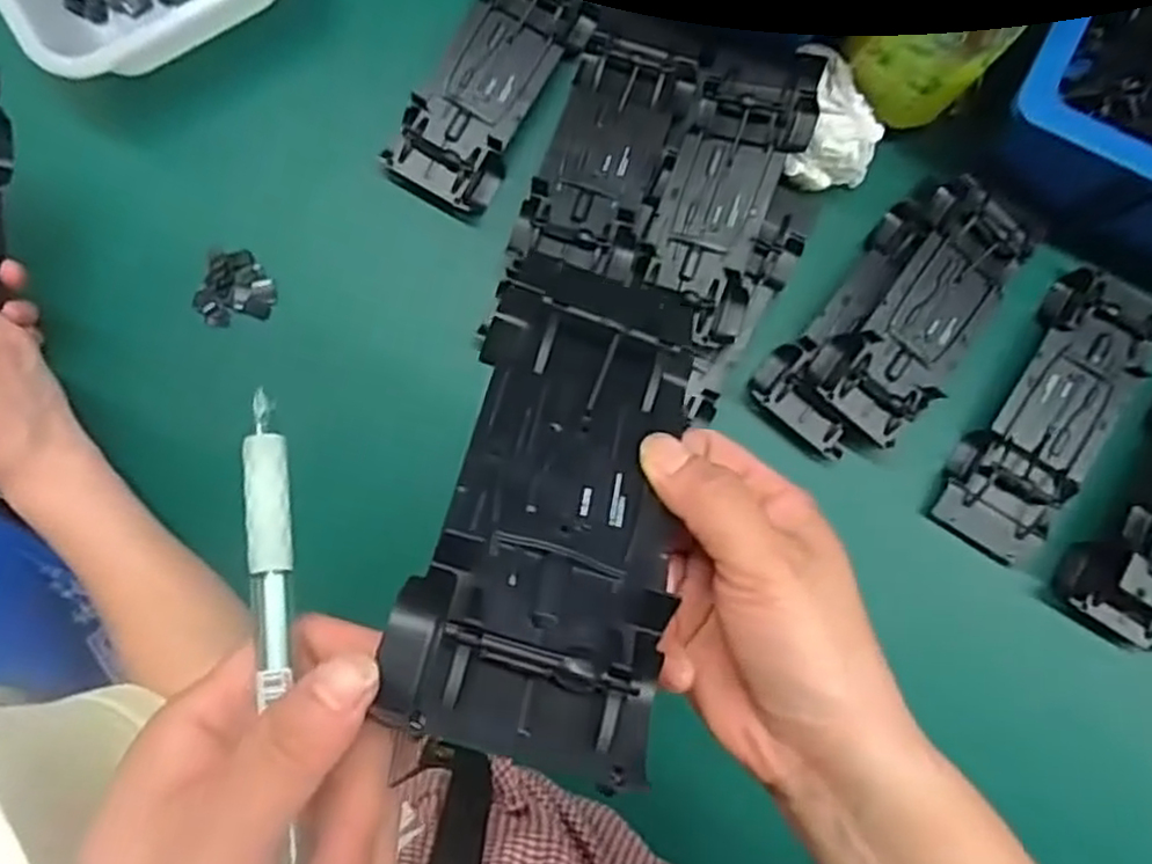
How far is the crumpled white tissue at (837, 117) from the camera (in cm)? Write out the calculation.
Endpoints: (828, 46), (811, 191)
Real size ≈ 9.5 cm
Size in the image = √((828 - 811)² + (191 - 46)²) = 146 px
Focal length ≈ 830 px
Distance from the camera = focal length × real size / size in the image = 830 × 9.5 / 146 = 54.0 cm
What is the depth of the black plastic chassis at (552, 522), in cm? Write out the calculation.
Endpoints: (633, 284), (502, 754)
Real size ≈ 15.5 cm
Size in the image = √((633 - 502)² + (754 - 284)²) = 488 px
Distance from the camera = focal length × real size / size in the image = 830 × 15.5 / 488 = 26.4 cm
